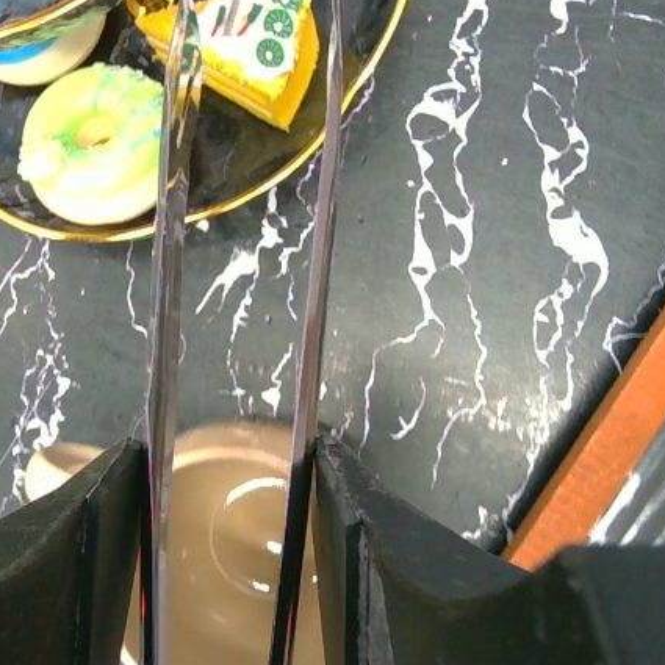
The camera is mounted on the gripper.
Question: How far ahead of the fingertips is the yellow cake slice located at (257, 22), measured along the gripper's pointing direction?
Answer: 187 mm

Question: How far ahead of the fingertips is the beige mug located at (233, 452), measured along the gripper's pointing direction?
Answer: 33 mm

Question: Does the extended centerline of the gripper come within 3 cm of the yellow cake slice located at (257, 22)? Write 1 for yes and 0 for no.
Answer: 1

